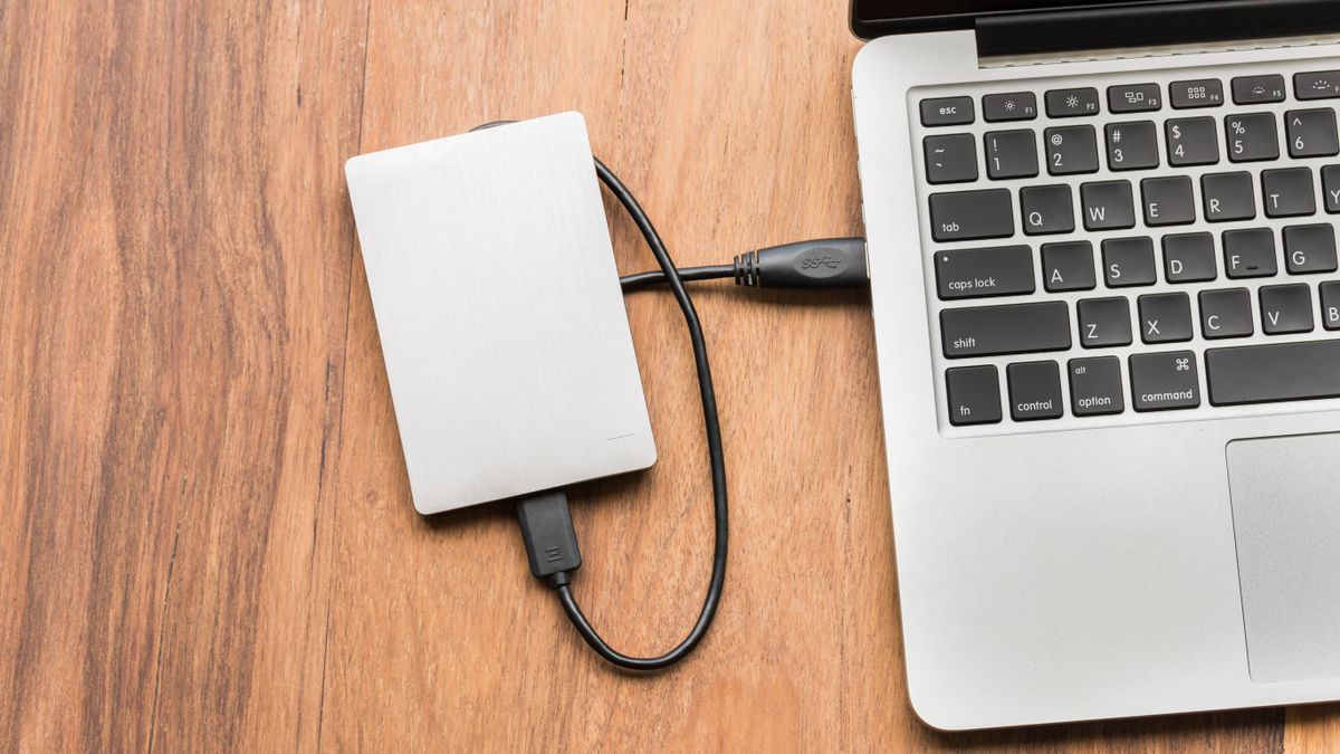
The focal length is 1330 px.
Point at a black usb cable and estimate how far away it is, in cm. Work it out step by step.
Pixel: (749, 273)
Opposite edges: (581, 631), (765, 248)
Span in pixels = √((765 - 581)² + (631 - 248)²) = 425 px
Physical span ≈ 13.7 cm
Distance from the camera = focal length · physical span / span in pixels = 1330 · 13.7 / 425 = 42.9 cm
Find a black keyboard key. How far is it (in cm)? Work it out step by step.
Pixel: (1005, 328)
Opposite edges: (940, 333), (1070, 325)
Span in pixels = √((1070 - 940)² + (333 - 325)²) = 130 px
Physical span ≈ 3.9 cm
Distance from the camera = focal length · physical span / span in pixels = 1330 · 3.9 / 130 = 39.9 cm
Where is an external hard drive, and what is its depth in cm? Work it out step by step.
Pixel: (500, 312)
Opposite edges: (462, 134), (535, 492)
Span in pixels = √((535 - 462)² + (492 - 134)²) = 365 px
Physical span ≈ 11.6 cm
Distance from the camera = focal length · physical span / span in pixels = 1330 · 11.6 / 365 = 42.3 cm
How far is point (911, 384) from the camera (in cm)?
40.3
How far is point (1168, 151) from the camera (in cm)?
40.9
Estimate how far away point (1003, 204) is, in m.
0.407
